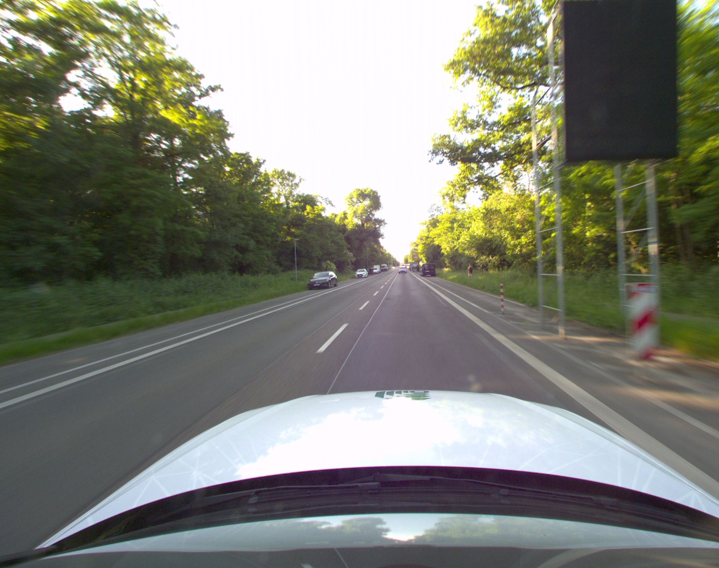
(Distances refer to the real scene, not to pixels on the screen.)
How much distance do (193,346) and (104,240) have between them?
56.0 feet

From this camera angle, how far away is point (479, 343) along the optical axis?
6.22 meters

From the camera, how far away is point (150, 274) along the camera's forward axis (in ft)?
69.6

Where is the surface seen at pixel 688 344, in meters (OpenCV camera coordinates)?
(5.58, 1.03, 5.06)

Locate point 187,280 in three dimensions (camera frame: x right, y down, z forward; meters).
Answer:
(-11.34, -0.29, 23.81)

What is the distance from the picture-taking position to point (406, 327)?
8.19 m

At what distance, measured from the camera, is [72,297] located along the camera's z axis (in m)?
14.8

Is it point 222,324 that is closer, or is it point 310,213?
point 222,324

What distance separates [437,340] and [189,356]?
481 centimetres

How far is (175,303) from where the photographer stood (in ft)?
61.2

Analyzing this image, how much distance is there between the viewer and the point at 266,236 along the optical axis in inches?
1550

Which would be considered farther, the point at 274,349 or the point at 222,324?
the point at 222,324

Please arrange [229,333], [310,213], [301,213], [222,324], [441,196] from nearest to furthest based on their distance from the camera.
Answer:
[229,333] → [222,324] → [441,196] → [310,213] → [301,213]

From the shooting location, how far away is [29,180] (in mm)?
17344

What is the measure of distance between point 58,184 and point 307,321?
56.3 ft

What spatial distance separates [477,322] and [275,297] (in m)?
16.0

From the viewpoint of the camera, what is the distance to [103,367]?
6.51 metres

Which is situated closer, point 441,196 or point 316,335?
point 316,335

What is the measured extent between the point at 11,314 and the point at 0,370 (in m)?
6.74

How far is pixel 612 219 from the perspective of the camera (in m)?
15.4

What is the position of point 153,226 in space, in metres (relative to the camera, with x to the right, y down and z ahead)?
(-11.82, -3.37, 20.65)

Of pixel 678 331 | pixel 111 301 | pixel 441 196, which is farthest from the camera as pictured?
pixel 441 196

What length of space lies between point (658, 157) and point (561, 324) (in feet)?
13.8
